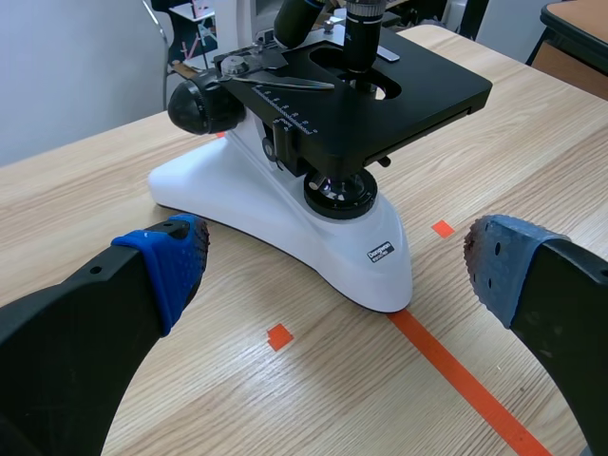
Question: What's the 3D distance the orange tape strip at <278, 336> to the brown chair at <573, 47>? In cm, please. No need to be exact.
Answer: The distance from the orange tape strip at <278, 336> to the brown chair at <573, 47> is 91 centimetres.

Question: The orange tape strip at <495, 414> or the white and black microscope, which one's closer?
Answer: Between the orange tape strip at <495, 414> and the white and black microscope, the nearer to the camera turns out to be the white and black microscope.

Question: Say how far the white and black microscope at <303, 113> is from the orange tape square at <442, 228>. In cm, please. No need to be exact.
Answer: distance from the white and black microscope at <303, 113> to the orange tape square at <442, 228> is roughly 25 centimetres

